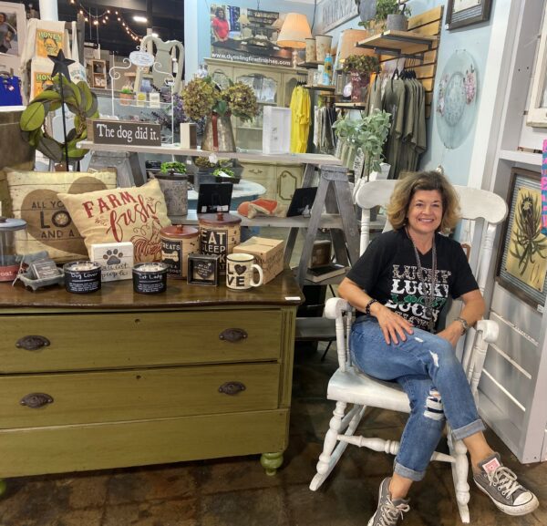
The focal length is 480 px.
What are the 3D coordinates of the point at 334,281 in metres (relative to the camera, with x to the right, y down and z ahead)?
(0.32, 0.10, 2.54)

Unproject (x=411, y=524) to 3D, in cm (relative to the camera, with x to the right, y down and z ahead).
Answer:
(49, 93, 172)

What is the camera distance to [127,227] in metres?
1.88

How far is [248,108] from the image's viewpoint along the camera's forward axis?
85.7 inches

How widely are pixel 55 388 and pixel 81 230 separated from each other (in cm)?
59

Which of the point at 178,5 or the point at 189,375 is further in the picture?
the point at 178,5

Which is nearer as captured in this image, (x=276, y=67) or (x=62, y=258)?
(x=62, y=258)

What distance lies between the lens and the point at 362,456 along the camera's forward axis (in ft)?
6.77

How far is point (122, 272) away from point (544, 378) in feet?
5.77

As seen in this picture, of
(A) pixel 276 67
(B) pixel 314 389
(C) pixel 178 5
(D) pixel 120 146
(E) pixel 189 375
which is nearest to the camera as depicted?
(E) pixel 189 375

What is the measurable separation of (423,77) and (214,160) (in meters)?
2.29

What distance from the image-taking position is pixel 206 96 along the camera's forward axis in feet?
6.89

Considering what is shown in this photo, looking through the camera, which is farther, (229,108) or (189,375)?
(229,108)

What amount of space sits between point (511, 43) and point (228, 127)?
4.26ft

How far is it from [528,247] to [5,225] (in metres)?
2.12

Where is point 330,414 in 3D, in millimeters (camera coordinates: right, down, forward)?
(278, 737, 2344)

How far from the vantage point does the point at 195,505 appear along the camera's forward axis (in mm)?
1761

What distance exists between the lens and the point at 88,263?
173 cm

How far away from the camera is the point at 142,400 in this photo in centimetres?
172

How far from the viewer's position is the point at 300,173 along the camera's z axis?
23.8ft

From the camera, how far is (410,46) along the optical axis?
3768mm

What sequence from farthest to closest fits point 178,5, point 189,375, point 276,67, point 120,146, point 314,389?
point 178,5 → point 276,67 → point 314,389 → point 120,146 → point 189,375

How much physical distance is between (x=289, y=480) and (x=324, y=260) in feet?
3.77
